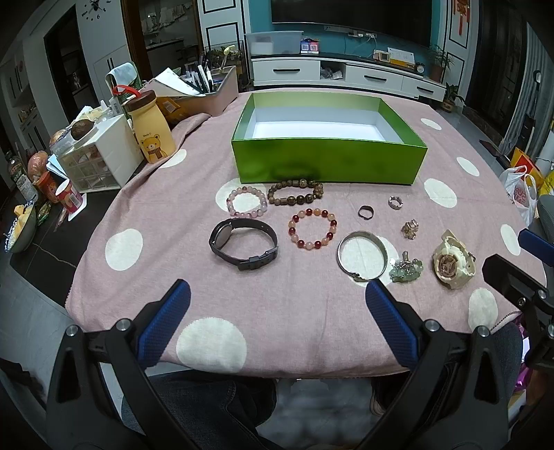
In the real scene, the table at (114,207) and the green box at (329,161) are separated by 13.1 in, point to point.
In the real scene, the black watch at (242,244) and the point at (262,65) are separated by 73.9 in, point to point.
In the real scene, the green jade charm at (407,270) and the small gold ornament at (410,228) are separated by 2.3 in, point to point.
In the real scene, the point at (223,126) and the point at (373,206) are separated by 14.2 in, point to point.
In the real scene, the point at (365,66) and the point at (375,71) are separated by 4.0 in, point to point.
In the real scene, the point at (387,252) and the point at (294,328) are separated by 5.4 in, point to point.
